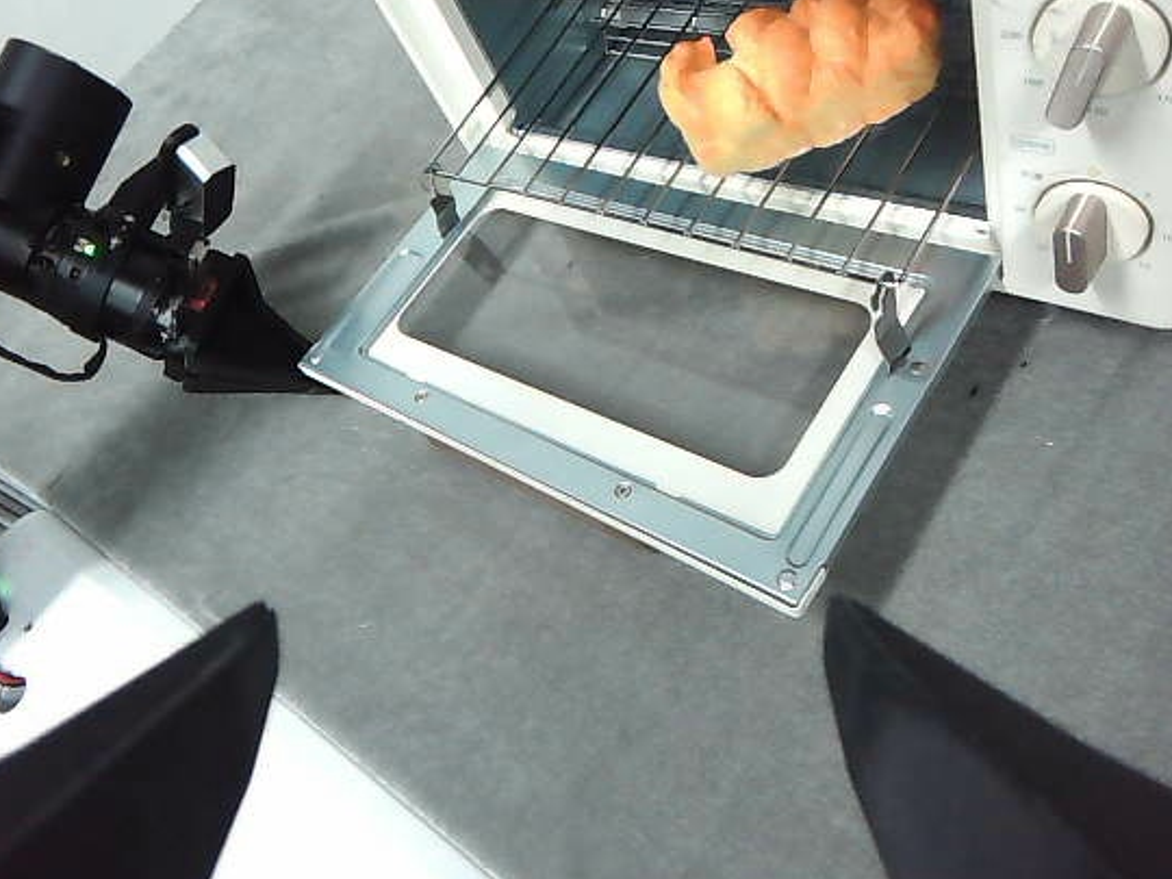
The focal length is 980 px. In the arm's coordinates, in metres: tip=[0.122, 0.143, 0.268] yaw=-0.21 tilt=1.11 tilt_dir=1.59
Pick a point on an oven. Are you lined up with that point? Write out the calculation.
Oven: at (1140, 181)
Where the gripper would land if it went straight down: below the picture
Gap right in the picture ≈ 0.133 m
Gap up in the picture ≈ 0.191 m
Picture right, in the arm's axes = (cos(yaw), sin(yaw)) = (cos(-0.21), sin(-0.21)) = (0.978, -0.208)
Picture up, in the arm's axes = (-sin(yaw), cos(yaw)) = (0.208, 0.978)
Move = gap right × picture right + gap up × picture up = 0.133 × (0.978, -0.208) + 0.191 × (0.208, 0.978) = (0.170, 0.159) m
New position = tip + move = (0.122, 0.143) + (0.170, 0.159) = (0.292, 0.302) m
Length of the move = √(0.170² + 0.159²) = 0.233 m
Lined up (within 0.02 m)? 0.233 ≥ 0.02, so no
